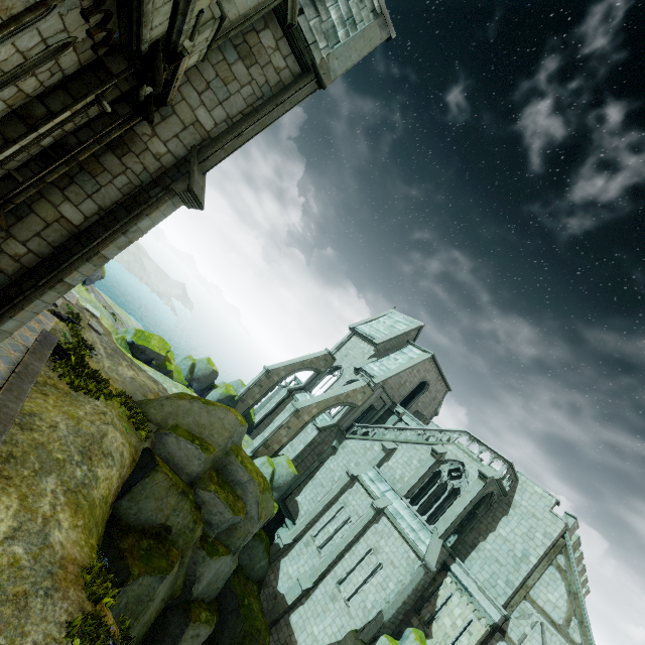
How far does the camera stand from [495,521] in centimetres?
2111

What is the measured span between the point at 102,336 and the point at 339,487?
19232 millimetres

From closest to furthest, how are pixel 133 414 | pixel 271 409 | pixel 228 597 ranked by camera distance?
pixel 133 414, pixel 228 597, pixel 271 409

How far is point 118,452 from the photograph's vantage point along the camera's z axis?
41.7 ft

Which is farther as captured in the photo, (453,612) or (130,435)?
(453,612)

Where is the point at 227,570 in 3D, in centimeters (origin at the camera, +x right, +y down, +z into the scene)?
(-508, 1325, 1720)

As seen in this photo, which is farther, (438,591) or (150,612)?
(438,591)

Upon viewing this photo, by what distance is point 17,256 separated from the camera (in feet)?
28.0

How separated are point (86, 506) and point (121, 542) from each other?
2.62 m

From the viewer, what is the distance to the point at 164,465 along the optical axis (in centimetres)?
1441

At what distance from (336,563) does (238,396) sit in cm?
1592

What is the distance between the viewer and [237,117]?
9.91m

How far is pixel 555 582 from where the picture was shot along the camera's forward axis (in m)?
18.3

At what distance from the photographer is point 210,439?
17594mm

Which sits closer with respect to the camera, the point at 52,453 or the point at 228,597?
the point at 52,453

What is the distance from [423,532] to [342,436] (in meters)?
10.2

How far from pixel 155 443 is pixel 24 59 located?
15.9 meters

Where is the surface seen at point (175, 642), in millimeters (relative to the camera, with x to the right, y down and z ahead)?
(-6405, 13976, 14086)

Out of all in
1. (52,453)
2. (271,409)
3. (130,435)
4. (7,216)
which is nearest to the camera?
(7,216)

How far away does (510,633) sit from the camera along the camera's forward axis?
17844mm

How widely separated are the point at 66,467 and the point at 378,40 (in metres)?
18.8

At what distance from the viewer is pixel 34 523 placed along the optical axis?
26.7 ft

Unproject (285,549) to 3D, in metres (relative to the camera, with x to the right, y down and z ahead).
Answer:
(-2.60, 16.05, 22.78)
